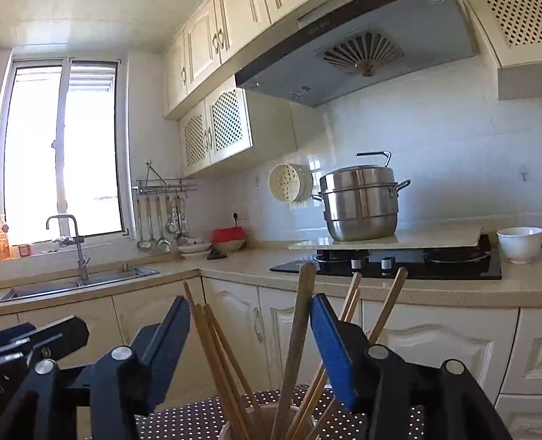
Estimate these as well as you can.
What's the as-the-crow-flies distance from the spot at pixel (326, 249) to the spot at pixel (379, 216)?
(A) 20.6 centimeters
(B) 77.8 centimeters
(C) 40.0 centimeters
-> (A) 20.6 centimeters
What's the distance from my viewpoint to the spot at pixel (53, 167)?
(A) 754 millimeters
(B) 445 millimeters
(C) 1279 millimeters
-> (C) 1279 millimeters
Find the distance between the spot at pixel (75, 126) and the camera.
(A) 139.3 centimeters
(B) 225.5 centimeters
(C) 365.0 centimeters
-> (A) 139.3 centimeters
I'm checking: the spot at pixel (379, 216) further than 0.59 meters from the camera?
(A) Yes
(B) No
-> (A) Yes
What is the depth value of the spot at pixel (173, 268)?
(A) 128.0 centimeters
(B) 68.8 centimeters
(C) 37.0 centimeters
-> (A) 128.0 centimeters
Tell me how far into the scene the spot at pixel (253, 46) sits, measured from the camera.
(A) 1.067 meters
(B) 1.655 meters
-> (A) 1.067 meters
